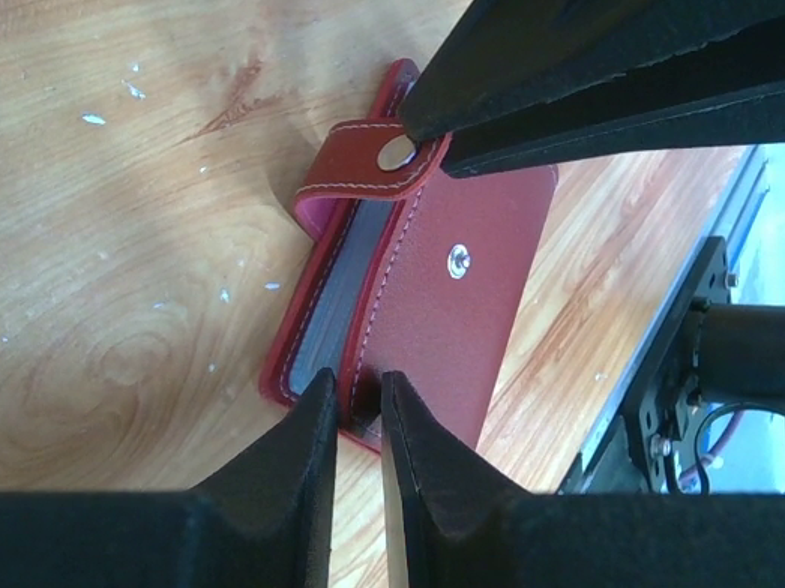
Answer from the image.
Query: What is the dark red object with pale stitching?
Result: It looks like a small wallet or card holder with a snap closure.
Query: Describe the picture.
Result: Black gripper fingers hold a dark red snap-closure case, with its flap lifted open, above a light wood-grain surface, with black hardware visible at the right.
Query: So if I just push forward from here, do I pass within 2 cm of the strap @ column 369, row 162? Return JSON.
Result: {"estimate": false}
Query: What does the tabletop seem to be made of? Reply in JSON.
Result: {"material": "wood"}
